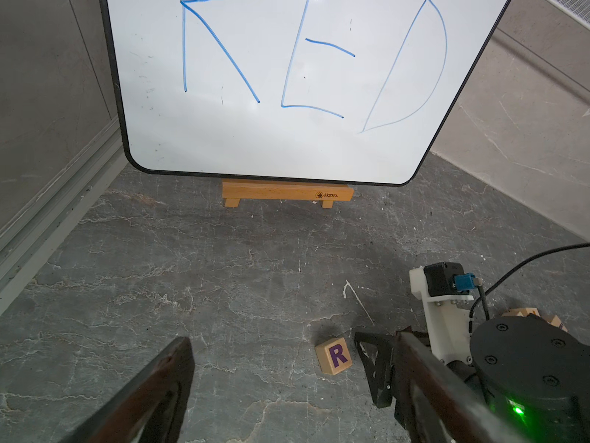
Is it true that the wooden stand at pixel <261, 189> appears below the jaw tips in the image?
no
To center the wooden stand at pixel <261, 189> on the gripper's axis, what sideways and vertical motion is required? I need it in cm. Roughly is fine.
4 cm left / 3 cm down
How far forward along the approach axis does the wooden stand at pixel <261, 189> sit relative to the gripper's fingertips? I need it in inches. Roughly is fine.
9 in
